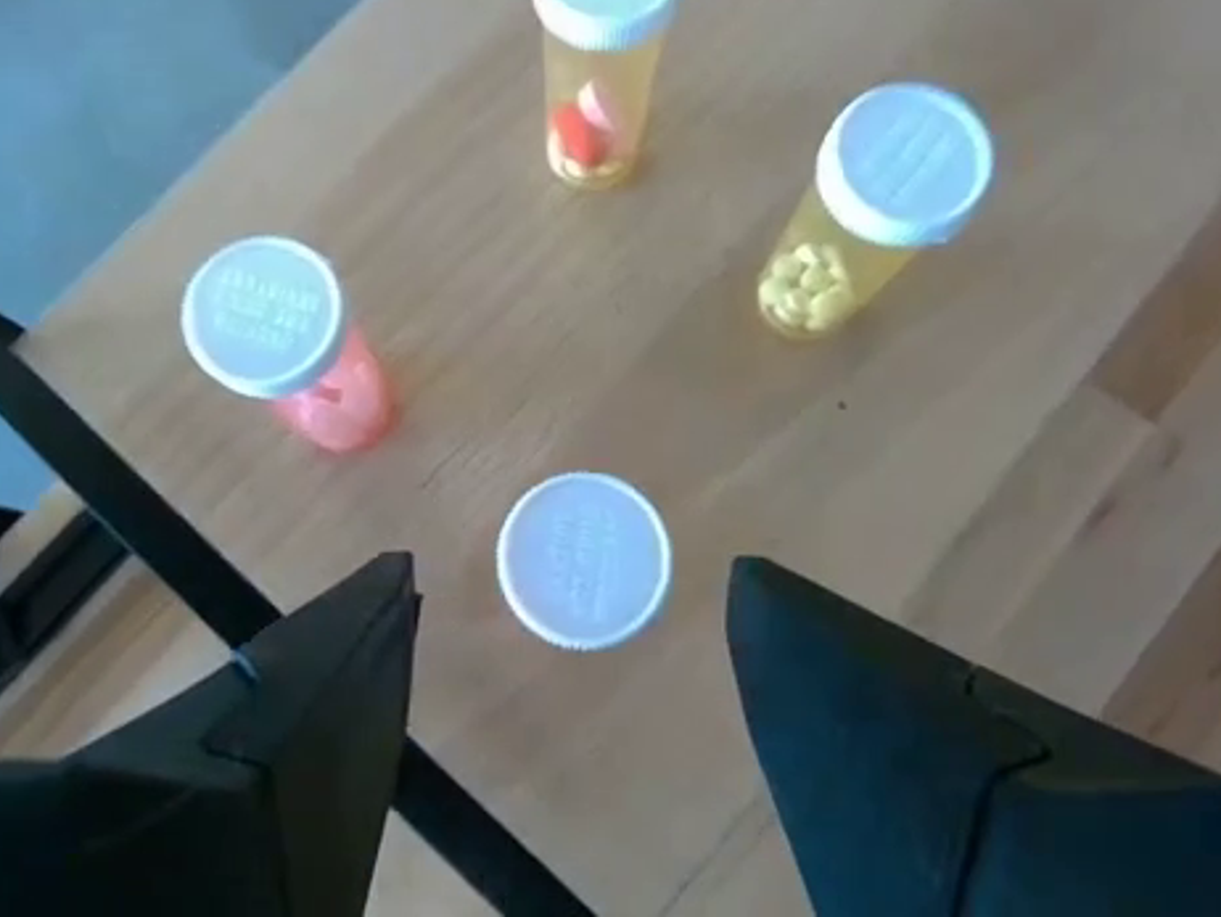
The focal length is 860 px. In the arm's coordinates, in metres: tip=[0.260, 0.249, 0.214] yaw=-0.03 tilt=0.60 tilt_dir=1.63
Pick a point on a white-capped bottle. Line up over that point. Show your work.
White-capped bottle: at (585, 561)
Going straight down, the gripper lands at: (586, 607)
Error right in the picture ≈ 0.000 m
Error up in the picture ≈ 0.007 m
Picture right, in the arm's axes = (cos(yaw), sin(yaw)) = (cos(-0.03), sin(-0.03)) = (1.000, -0.030)
Picture up, in the arm's axes = (-sin(yaw), cos(yaw)) = (0.030, 1.000)
Move = error right × picture right + error up × picture up = 0.000 × (1.000, -0.030) + 0.007 × (0.030, 1.000) = (0.000, 0.007) m
New position = tip + move = (0.260, 0.249) + (0.000, 0.007) = (0.260, 0.256) m
Length of the move = √(0.000² + 0.007²) = 0.007 m
Lined up before moving (within 0.02 m)? 0.007 < 0.02, so yes
